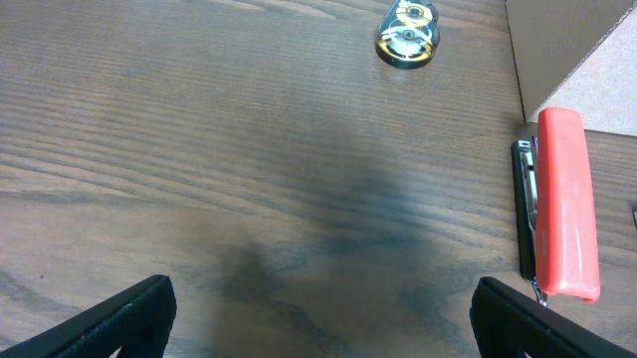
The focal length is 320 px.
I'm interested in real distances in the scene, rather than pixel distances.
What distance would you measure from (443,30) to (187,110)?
0.21m

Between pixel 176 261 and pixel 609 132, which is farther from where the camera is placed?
pixel 609 132

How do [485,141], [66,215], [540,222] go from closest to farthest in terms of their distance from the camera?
[540,222]
[66,215]
[485,141]

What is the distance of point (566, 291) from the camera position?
147 mm

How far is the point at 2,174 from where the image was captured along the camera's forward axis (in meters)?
0.20

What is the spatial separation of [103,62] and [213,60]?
83 millimetres

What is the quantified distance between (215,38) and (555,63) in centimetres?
23.8

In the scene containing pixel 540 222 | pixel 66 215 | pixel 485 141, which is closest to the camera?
pixel 540 222

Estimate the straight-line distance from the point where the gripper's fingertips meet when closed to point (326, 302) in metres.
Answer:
0.08

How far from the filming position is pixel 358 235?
18.3 cm

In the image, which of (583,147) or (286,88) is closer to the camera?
(583,147)

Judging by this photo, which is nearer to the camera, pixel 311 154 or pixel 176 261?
pixel 176 261

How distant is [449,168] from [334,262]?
0.09 meters

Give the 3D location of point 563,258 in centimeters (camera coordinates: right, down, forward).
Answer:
(11.3, 3.7, 14.9)

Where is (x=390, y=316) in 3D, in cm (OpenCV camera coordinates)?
(3.5, 7.0, 16.4)

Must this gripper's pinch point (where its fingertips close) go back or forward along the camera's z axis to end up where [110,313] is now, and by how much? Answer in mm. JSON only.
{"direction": "back", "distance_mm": 26}

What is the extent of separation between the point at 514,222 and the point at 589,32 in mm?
108

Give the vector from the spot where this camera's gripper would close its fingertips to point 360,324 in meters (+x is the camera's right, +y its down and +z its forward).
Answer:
(0.021, 0.040, 0.067)

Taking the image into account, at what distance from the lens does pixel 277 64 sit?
0.797 feet

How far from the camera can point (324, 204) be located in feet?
0.63

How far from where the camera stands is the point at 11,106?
0.723 feet

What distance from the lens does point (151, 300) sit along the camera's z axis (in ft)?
0.28

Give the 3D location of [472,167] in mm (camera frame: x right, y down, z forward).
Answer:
(96, -8, 205)

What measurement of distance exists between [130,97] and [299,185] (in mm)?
138

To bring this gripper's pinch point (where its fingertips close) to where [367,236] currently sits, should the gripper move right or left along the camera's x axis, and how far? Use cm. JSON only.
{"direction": "right", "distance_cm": 2.7}

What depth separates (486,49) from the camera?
255 millimetres

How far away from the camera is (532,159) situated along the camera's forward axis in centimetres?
19.7
